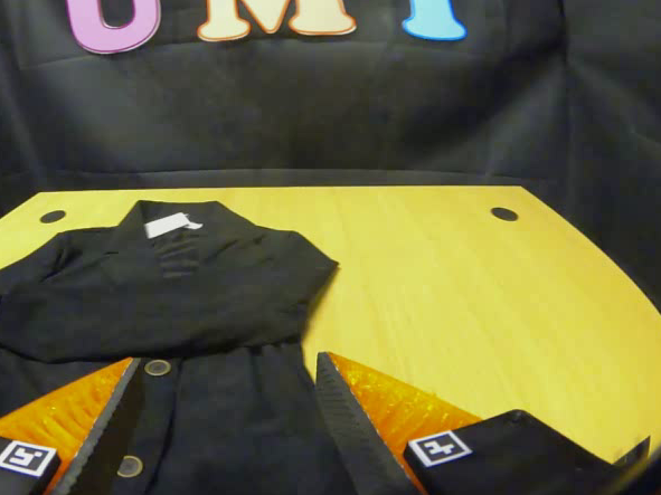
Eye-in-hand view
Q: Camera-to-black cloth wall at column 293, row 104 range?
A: 81.0 cm
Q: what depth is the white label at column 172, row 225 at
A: 54.5 cm
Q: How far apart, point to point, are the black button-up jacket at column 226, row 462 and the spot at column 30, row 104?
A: 107.1 cm
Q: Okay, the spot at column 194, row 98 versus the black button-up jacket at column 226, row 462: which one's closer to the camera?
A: the black button-up jacket at column 226, row 462
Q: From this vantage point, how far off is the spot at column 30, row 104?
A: 68.4 cm
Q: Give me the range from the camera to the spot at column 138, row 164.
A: 84.2 cm
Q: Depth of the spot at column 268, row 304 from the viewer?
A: 34.0 cm
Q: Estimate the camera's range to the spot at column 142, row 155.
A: 83.0 cm
